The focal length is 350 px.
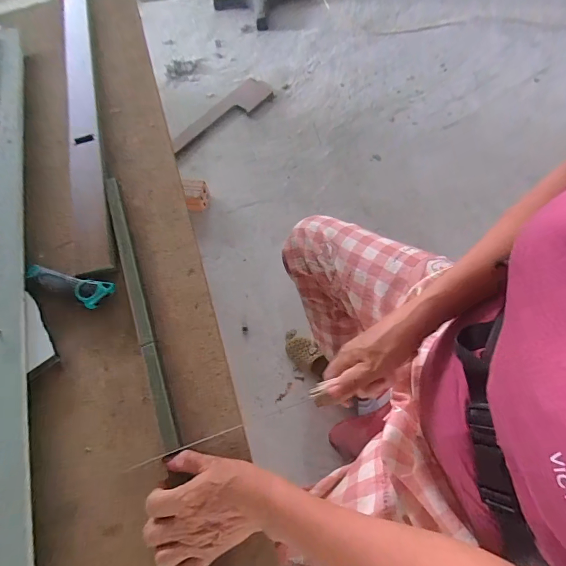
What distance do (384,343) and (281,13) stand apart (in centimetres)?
205.4

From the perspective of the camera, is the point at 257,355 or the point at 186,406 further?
the point at 257,355

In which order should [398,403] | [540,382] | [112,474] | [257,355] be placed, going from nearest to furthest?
[540,382] < [112,474] < [398,403] < [257,355]

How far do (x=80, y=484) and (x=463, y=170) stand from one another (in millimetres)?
1376

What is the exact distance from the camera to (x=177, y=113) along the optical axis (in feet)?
4.785

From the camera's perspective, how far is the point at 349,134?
1378 millimetres

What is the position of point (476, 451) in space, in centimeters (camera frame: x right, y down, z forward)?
(16.6, 14.5, 30.0)

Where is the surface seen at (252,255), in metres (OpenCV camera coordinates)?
(-0.101, -0.091, 1.159)

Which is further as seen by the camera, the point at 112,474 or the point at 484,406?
the point at 112,474

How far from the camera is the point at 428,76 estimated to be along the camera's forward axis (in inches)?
59.37

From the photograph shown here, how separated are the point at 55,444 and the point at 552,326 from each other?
479 millimetres

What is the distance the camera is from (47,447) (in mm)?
391

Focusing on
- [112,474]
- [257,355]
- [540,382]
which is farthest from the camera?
[257,355]

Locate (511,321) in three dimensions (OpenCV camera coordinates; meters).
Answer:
(0.155, 0.026, 0.238)

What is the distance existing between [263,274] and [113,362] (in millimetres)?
729

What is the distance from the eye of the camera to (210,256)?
1.159 meters

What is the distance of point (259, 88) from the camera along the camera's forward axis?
155.4 centimetres

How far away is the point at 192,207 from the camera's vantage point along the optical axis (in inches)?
47.71

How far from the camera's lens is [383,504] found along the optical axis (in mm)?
375

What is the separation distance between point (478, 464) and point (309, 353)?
66.0 centimetres

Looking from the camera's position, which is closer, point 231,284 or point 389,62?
point 231,284

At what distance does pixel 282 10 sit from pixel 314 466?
2.111m

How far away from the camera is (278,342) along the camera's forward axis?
3.396 ft
